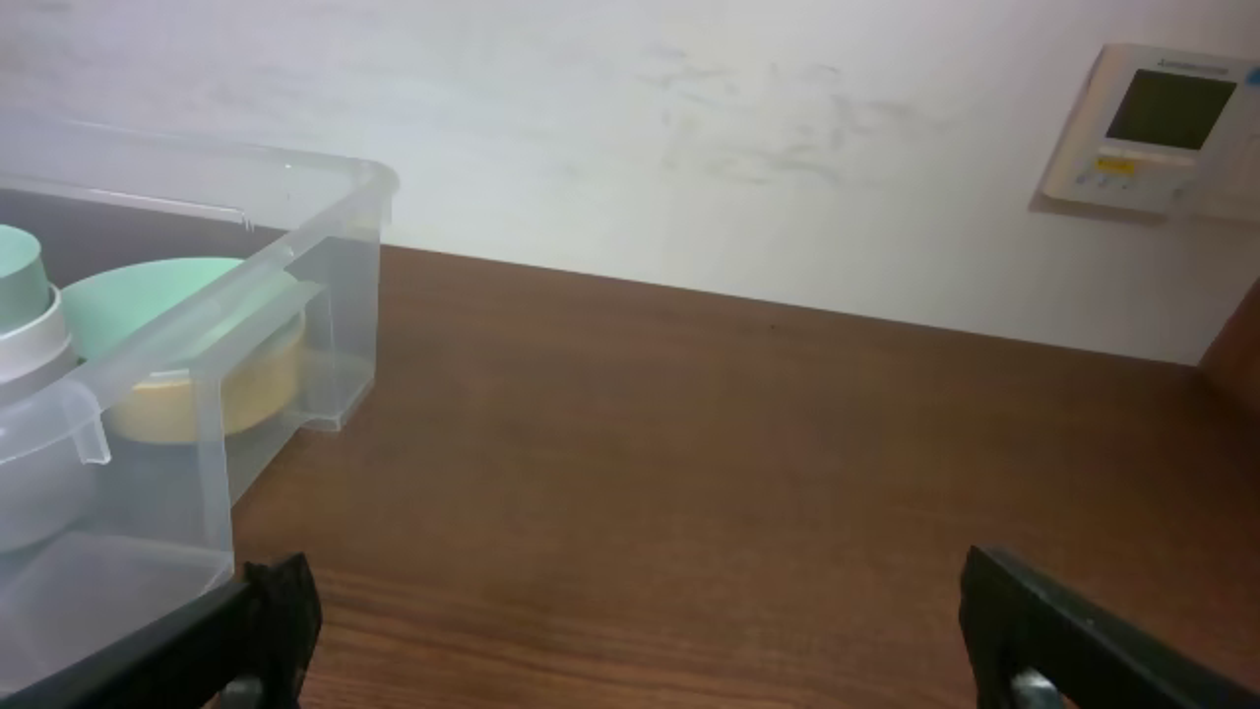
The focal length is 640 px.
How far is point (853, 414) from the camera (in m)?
0.467
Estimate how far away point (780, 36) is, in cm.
51.6
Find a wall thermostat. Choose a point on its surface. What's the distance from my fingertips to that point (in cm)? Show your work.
Where the fingertips would meet: pixel (623, 586), depth ≈ 9.5 cm
Wall thermostat: pixel (1152, 128), depth ≈ 51.8 cm
Ahead = object depth − fingertip depth = 51.8 − 9.5 = 42.3 cm
Right of the fingertips ≈ 43.3 cm
Down from the fingertips ≈ -21.7 cm
Distance = √(ahead² + right² + down²) = √(42.3² + 43.3² + (-21.7)²) = 64.3 cm
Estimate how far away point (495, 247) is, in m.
0.622
